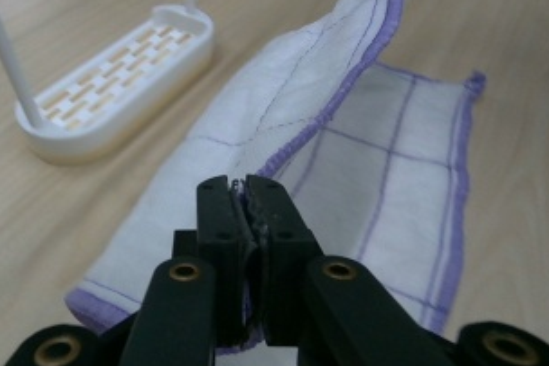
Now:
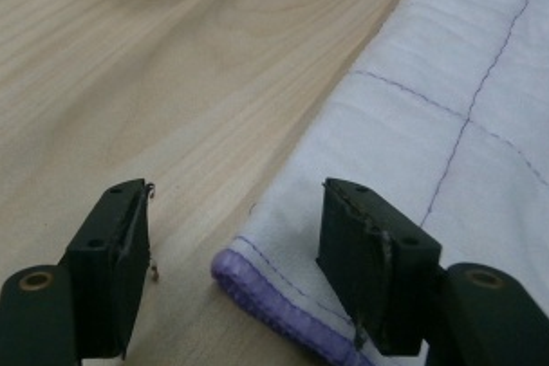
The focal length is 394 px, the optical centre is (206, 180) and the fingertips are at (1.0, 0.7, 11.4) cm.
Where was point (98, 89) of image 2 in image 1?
[52, 235]
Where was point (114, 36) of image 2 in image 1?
[64, 195]
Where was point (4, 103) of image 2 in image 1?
out of view
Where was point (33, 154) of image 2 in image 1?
[11, 285]
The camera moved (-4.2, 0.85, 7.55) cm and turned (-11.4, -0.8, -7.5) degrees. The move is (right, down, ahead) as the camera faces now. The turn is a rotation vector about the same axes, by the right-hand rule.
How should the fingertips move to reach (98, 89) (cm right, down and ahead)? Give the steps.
In image 1: (52, 235)
Lens distortion: small
With the camera's turn undone = (52, 235) rotated by (11.4, 0.8, 7.5) degrees = (58, 136)
Parallax in y = 136 - 89 = 47 px
Pixels from centre = 136 - 180 = -44 px
Depth = (focal length * move down - pixels from centre * move ahead) / parallax = (394 * 0.85 - (-44) * 7.55) / 47 = (334.9 - (-332.2)) / 47 = 667.1 / 47 = 14.2 cm
Right of the camera = (x - centre x) * depth / focal length = (98 - 206) * 14.2 / 394 = -3.9 cm
Down from the camera = (y - centre y) * depth / focal length = (89 - 180) * 14.2 / 394 = -3.3 cm
Offset = (right, down, depth) - fingertips = (-3.9, -3.3, 14.2) - (1.0, 0.7, 11.4) = (-4.9, -4.0, 2.8) cm
Would closing now pinch that exact spot? no
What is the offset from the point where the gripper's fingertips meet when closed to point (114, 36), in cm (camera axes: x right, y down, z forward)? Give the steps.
In image 1: (64, 195)
Lens distortion: small
With the camera's turn undone = (64, 195) rotated by (11.4, 0.8, 7.5) degrees = (72, 98)
Parallax in y = 98 - 36 = 62 px
Pixels from centre = 98 - 180 = -82 px
Depth = (focal length * move down - pixels from centre * move ahead) / parallax = (394 * 0.85 - (-82) * 7.55) / 62 = (334.9 - (-619.1)) / 62 = 954 / 62 = 15.4 cm
Right of the camera = (x - centre x) * depth / focal length = (114 - 206) * 15.4 / 394 = -3.6 cm
Down from the camera = (y - centre y) * depth / focal length = (36 - 180) * 15.4 / 394 = -5.6 cm
Offset = (right, down, depth) - fingertips = (-3.6, -5.6, 15.4) - (1.0, 0.7, 11.4) = (-4.6, -6.3, 4.0) cm
Would closing now pinch that exact spot? no
